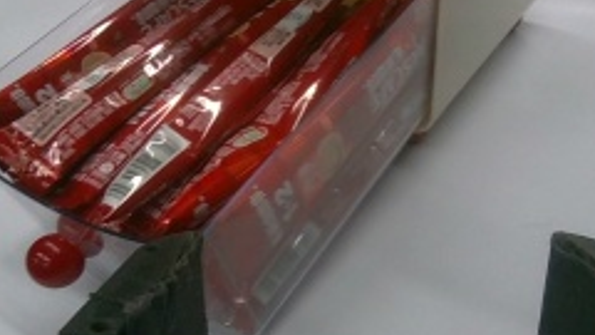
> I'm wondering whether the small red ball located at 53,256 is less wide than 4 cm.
yes
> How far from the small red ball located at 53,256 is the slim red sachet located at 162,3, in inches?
4.6
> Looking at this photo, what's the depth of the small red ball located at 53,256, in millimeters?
165
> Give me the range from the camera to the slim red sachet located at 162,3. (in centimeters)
22.1
